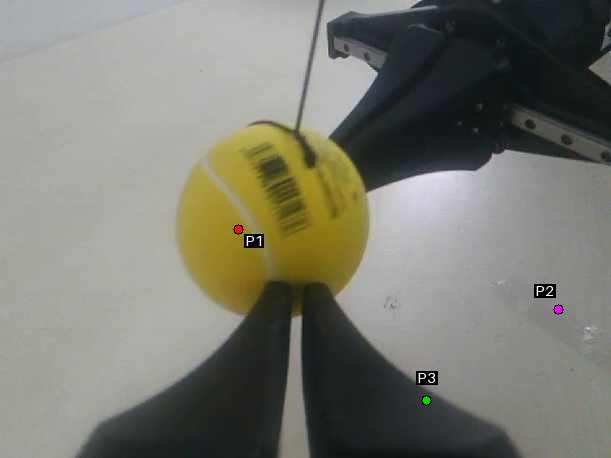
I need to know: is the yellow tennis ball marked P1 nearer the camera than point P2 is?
yes

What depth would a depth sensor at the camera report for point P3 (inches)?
2.4in

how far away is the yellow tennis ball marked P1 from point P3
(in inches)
2.7in

